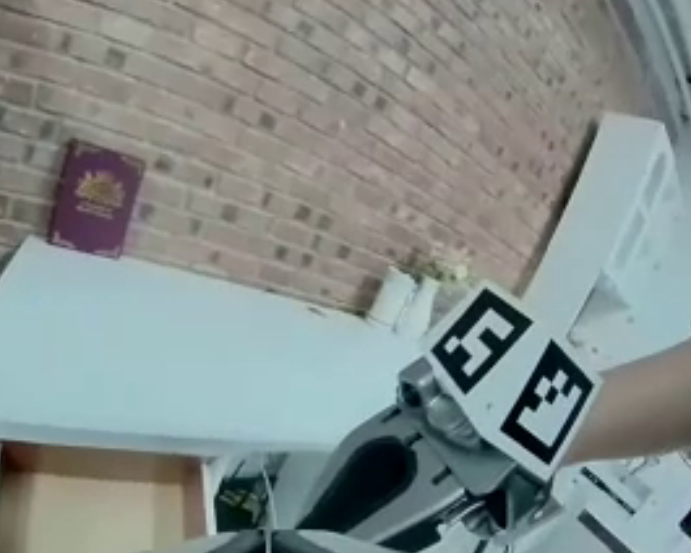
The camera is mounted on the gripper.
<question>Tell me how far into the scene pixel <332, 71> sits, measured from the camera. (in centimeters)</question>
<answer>97.5 centimeters.</answer>
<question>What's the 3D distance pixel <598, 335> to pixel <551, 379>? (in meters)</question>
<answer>2.241 meters.</answer>
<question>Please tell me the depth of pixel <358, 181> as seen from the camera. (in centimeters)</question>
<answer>112.8 centimeters.</answer>
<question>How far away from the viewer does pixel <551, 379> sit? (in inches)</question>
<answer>7.4 inches.</answer>
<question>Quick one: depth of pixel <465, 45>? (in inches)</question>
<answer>46.4 inches.</answer>
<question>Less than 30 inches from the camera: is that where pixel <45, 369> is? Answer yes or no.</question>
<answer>Yes.</answer>
